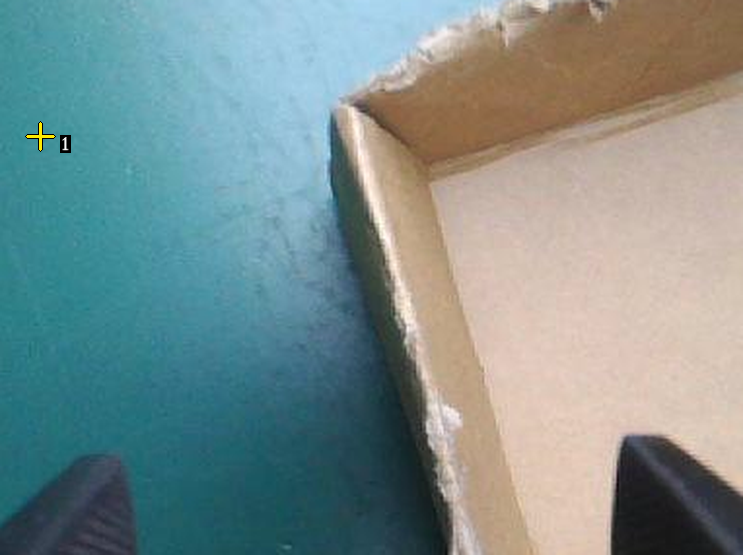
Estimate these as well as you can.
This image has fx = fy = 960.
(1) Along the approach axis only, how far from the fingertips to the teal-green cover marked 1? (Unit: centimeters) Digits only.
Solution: 17.6
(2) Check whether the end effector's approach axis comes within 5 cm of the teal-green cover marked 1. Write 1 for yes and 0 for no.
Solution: 0
